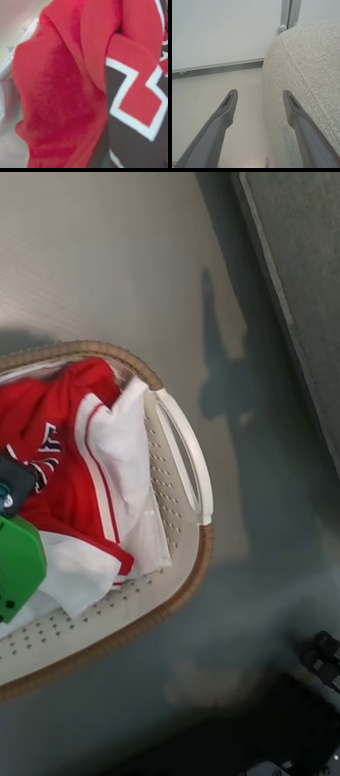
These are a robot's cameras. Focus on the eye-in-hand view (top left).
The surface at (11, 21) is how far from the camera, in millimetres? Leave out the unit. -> 226
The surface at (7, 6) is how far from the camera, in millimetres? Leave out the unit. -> 228
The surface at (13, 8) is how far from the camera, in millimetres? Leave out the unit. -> 228
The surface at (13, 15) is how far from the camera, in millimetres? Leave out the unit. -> 227
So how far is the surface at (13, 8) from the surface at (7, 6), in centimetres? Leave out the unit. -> 0.6
